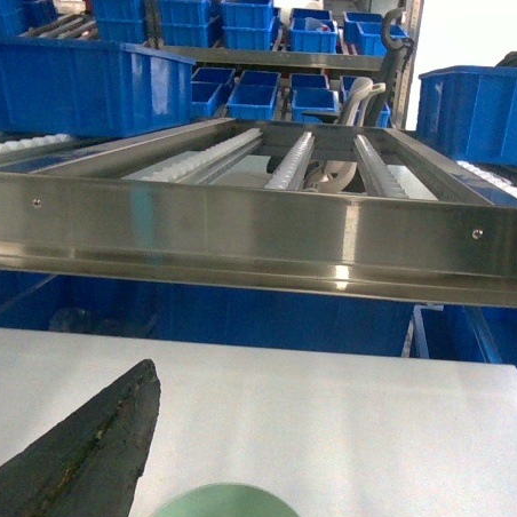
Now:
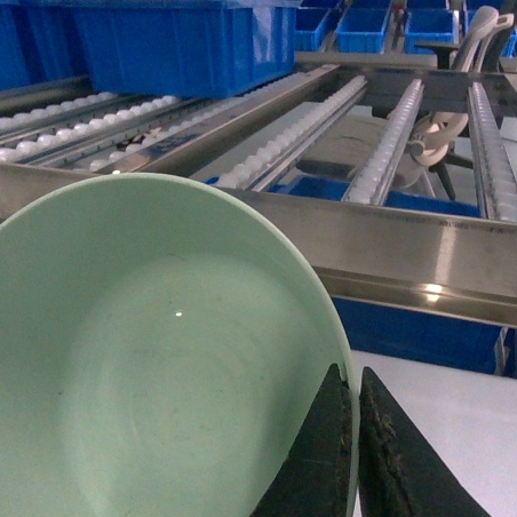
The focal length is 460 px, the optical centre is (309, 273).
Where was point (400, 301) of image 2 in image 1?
[313, 287]
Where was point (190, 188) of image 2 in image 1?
moved
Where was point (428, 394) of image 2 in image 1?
[346, 379]
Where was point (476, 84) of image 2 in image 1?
[360, 135]
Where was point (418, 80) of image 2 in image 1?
[308, 132]
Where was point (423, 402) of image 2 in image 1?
[342, 386]
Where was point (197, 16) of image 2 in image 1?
[93, 56]
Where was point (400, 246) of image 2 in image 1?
[310, 227]
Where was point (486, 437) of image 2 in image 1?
[404, 410]
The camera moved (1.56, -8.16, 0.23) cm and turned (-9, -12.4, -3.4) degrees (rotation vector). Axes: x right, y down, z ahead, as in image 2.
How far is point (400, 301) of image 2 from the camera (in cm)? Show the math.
In image 1: (313, 287)
Lens distortion: small
With the camera's turn undone = (313, 287) rotated by (9, 12.4, 3.4) degrees = (416, 217)
Disparity in y = 217 − 301 = -84 px
Pixels from centre = 217 − 273 = -56 px
Depth = (focal length × move down − pixels from centre × move ahead) / disparity = (460 × (-8.16) − (-56) × 0.23) / (-84) = (-3753.6 − (-12.88)) / (-84) = -3740.72 / (-84) = 44.5 cm
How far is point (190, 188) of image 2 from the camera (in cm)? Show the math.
In image 1: it moved, so can't triangulate
Depth ≈ 10.3 cm
